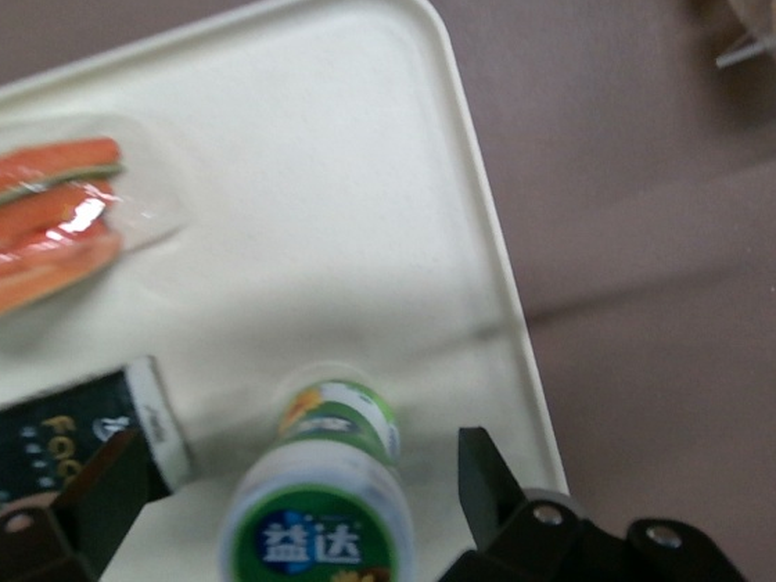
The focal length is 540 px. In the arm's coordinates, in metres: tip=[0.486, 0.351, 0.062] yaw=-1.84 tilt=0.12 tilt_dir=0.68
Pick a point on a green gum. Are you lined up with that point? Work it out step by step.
Green gum: at (323, 506)
Going straight down, the gripper lands at: (306, 433)
Error right in the image ≈ 0.007 m
Error up in the image ≈ -0.011 m
Image right, in the arm's axes = (cos(yaw), sin(yaw)) = (cos(-1.84), sin(-1.84)) = (-0.266, -0.964)
Image up, in the arm's axes = (-sin(yaw), cos(yaw)) = (0.964, -0.266)
Move = error right · image right + error up · image up = 0.007 · (-0.266, -0.964) + (-0.011) · (0.964, -0.266) = (-0.012, -0.004) m
Goal = tip + move = (0.486, 0.351) + (-0.012, -0.004) = (0.474, 0.347) m
Distance to move = √((-0.012)² + (-0.004)²) = 0.013 m
Lined up (within 0.02 m)? 0.013 < 0.02, so yes
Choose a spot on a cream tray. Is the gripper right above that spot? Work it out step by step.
Cream tray: at (348, 125)
Going straight down, the gripper lands at: (306, 433)
Error right in the image ≈ 0.009 m
Error up in the image ≈ 0.100 m
Image right, in the arm's axes = (cos(yaw), sin(yaw)) = (cos(-1.84), sin(-1.84)) = (-0.266, -0.964)
Image up, in the arm's axes = (-sin(yaw), cos(yaw)) = (0.964, -0.266)
Move = error right · image right + error up · image up = 0.009 · (-0.266, -0.964) + 0.100 · (0.964, -0.266) = (0.094, -0.035) m
Goal = tip + move = (0.486, 0.351) + (0.094, -0.035) = (0.580, 0.316) m
Distance to move = √(0.094² + (-0.035)²) = 0.100 m
Lined up (within 0.02 m)? 0.100 ≥ 0.02, so no
